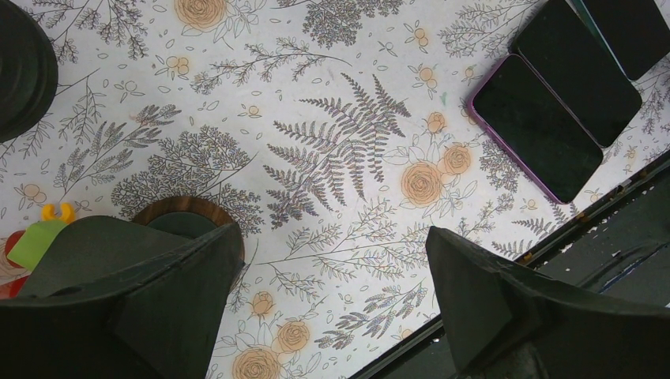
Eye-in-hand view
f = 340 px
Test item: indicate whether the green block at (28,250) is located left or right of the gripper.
left

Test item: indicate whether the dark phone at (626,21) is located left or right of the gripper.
right

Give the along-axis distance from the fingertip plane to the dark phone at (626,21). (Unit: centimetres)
26.3

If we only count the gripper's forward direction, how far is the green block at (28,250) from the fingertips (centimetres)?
2.1

